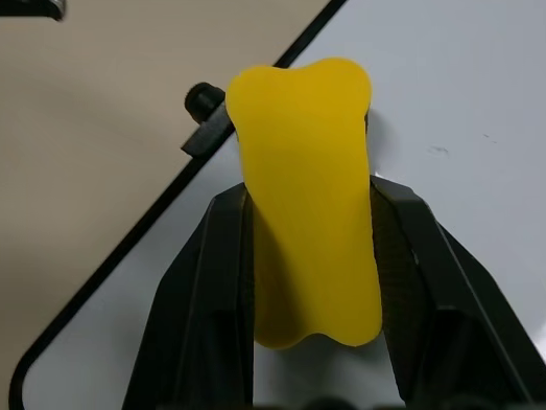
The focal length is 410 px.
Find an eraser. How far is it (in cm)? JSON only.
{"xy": [307, 205], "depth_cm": 9.1}
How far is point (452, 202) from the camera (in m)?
0.10
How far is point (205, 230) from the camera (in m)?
0.08
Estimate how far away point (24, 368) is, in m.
0.11
